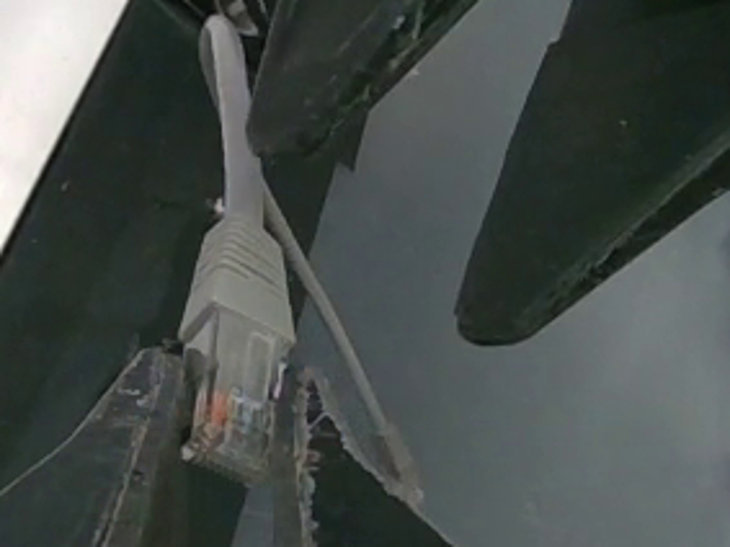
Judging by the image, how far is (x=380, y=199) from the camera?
569mm

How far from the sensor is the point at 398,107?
600 mm

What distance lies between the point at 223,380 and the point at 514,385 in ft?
1.567

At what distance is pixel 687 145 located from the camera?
0.558 feet

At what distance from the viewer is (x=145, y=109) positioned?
1.567 feet

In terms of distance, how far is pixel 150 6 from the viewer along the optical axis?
0.497 meters

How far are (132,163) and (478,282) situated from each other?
30.8 centimetres

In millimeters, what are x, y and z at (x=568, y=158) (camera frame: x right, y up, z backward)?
(33, 19, -184)

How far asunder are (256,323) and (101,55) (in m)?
0.356

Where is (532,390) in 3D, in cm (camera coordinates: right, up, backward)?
(8.8, -6.3, -61.0)

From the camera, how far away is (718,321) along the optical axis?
775 mm

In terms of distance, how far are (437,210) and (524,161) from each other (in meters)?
0.408

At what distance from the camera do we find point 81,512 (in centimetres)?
8.9

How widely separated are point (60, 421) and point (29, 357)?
0.026 metres

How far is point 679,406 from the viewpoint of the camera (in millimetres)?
708

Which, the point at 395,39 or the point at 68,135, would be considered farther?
the point at 68,135

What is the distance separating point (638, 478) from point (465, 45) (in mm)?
270

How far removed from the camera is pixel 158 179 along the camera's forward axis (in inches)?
18.53

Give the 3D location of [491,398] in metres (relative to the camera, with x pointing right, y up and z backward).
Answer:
(0.064, -0.064, -0.584)
